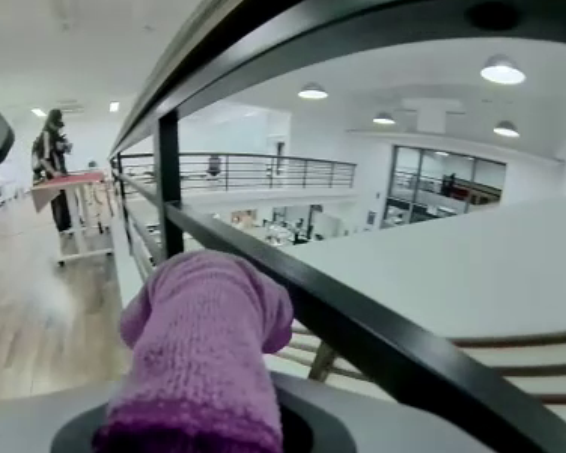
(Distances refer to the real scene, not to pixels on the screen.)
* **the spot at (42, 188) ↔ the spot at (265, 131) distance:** 6.3 m
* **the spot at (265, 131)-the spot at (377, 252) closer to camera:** the spot at (377, 252)
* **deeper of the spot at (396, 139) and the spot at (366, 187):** the spot at (366, 187)
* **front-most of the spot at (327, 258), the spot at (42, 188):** the spot at (42, 188)
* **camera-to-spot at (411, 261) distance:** 1.5 m
